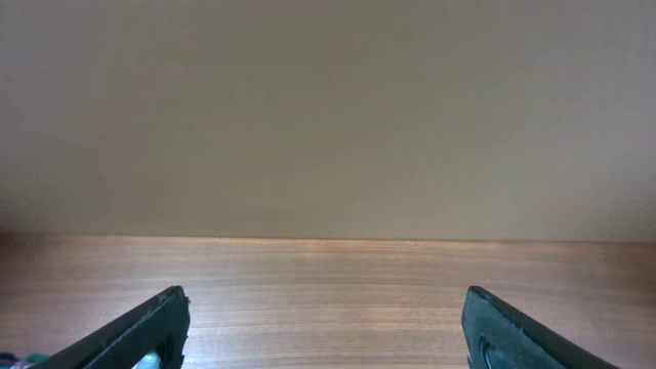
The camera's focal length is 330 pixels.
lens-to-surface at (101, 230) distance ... 67.3 cm
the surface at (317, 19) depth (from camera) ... 34.7 cm
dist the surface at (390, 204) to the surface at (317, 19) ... 34.5 cm
